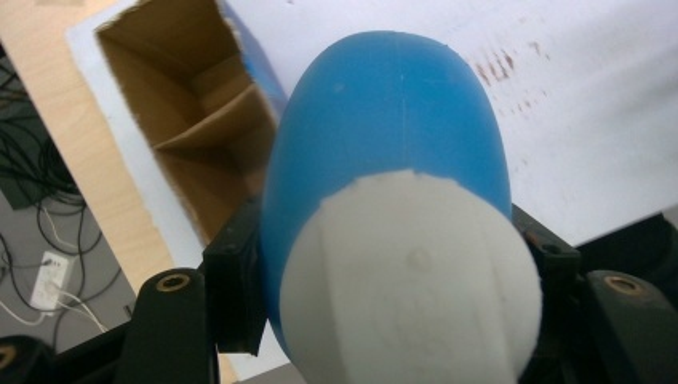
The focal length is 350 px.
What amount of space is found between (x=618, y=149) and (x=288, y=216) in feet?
1.61

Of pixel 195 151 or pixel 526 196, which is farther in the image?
pixel 526 196

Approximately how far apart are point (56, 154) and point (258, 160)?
3.303 feet

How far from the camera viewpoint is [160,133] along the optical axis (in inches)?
11.54

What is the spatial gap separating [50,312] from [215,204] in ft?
4.21

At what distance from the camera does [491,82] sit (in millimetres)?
411

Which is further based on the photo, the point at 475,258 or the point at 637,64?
the point at 637,64

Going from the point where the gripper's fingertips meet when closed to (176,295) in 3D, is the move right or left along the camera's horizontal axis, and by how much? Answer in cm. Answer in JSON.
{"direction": "left", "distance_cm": 4.0}

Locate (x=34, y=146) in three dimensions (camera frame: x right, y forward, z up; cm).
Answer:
(-94.6, 106.8, 14.3)

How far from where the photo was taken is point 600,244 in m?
0.44

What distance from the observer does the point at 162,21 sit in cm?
29.8

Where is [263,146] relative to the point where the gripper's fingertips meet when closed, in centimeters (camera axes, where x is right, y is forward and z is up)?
(-10.3, 31.3, 6.4)

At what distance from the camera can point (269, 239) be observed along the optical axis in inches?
2.95

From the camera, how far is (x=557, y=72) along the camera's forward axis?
1.334 ft

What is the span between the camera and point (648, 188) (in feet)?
1.37

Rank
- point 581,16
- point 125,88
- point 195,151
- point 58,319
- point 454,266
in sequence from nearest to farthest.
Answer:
point 454,266
point 125,88
point 195,151
point 581,16
point 58,319

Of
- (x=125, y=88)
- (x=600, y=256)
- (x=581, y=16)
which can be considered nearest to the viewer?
(x=125, y=88)

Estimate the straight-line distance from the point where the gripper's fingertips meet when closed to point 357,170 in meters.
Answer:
0.05

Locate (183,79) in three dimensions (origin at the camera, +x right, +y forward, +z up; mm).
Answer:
(-180, 398, 130)

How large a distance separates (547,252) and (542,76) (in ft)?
1.37

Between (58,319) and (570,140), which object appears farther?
(58,319)

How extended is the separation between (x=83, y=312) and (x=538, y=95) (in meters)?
1.44

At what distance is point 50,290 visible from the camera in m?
1.17

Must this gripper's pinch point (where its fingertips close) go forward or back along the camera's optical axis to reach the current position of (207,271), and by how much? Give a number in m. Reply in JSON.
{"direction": "back", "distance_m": 0.042}

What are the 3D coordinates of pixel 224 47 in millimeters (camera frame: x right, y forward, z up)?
(-129, 390, 164)

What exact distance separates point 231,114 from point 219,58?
0.15 m

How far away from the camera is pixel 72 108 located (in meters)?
0.45
